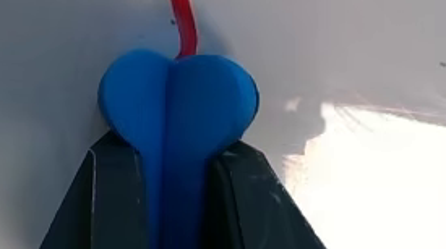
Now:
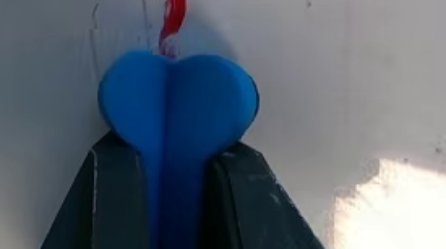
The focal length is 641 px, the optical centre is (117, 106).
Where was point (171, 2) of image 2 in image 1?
out of view
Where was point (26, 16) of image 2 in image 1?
out of view
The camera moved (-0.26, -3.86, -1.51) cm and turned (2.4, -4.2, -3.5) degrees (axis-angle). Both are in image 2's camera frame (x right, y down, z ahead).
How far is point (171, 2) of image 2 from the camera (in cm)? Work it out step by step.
Same point in image 1: out of view, so can't triangulate
Depth ≈ 13.6 cm
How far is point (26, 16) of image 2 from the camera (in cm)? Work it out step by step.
Same point in image 1: out of view, so can't triangulate
Depth ≈ 13.8 cm
